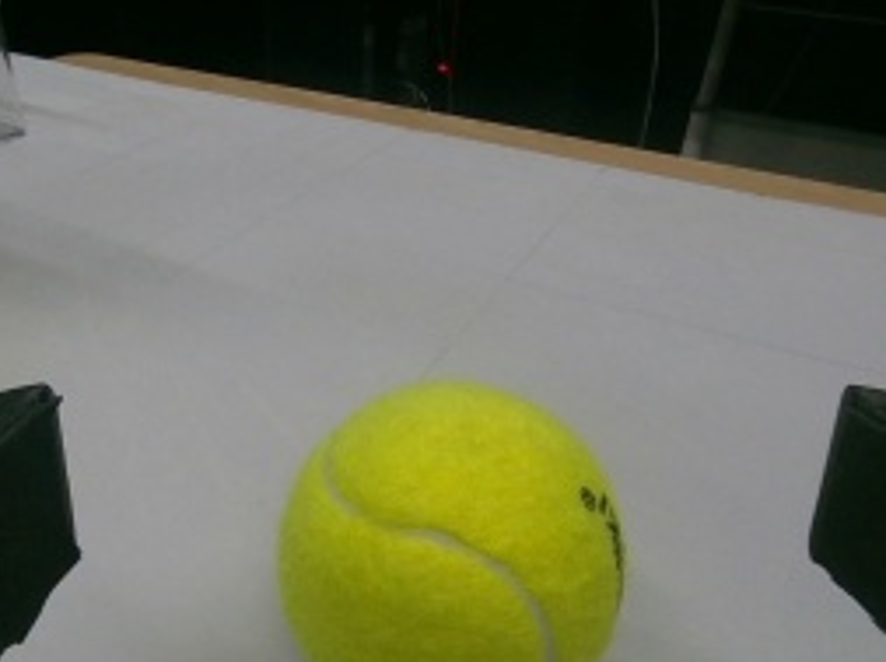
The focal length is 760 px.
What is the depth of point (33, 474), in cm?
7.6
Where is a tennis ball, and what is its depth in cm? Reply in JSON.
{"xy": [453, 562], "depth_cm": 11.7}
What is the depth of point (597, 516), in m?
0.13
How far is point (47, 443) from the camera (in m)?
0.08
